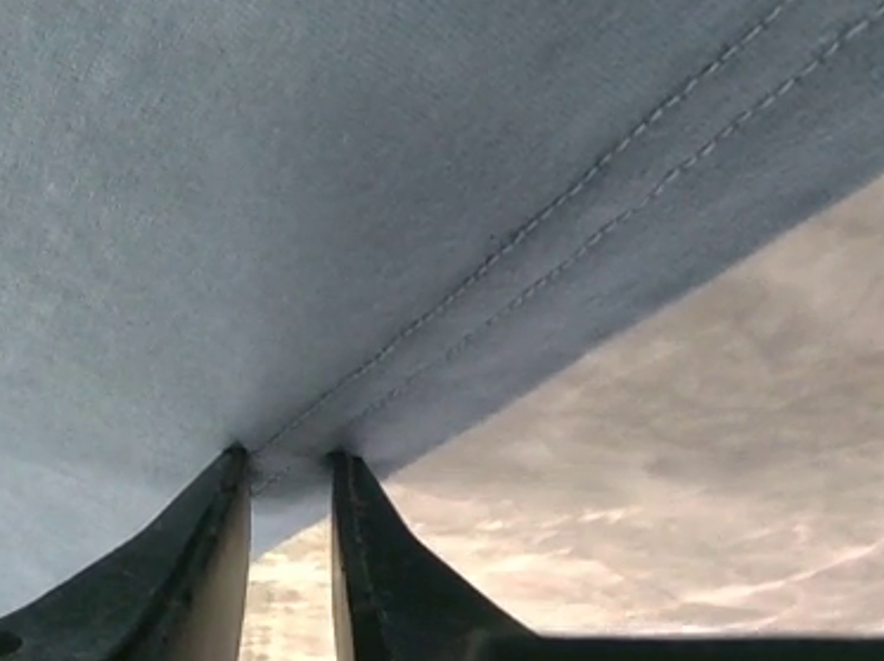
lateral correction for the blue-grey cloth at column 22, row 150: left
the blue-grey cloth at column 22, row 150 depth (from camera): 3.8 inches
